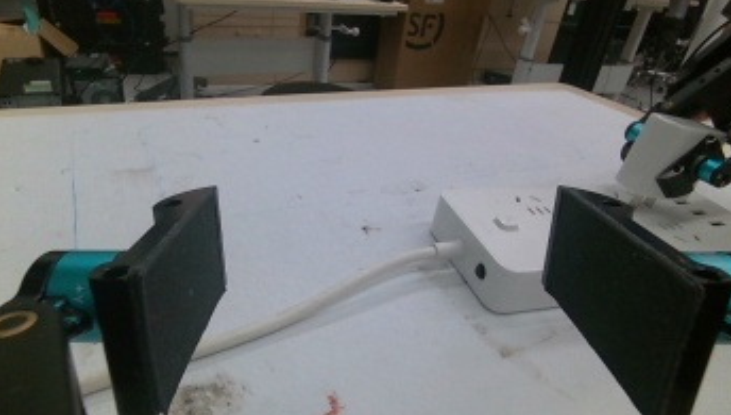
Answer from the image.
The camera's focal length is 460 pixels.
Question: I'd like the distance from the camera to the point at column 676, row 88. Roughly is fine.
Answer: 33 centimetres

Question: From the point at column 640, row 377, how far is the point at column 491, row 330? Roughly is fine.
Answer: 17 centimetres

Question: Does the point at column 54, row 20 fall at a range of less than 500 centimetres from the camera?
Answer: yes

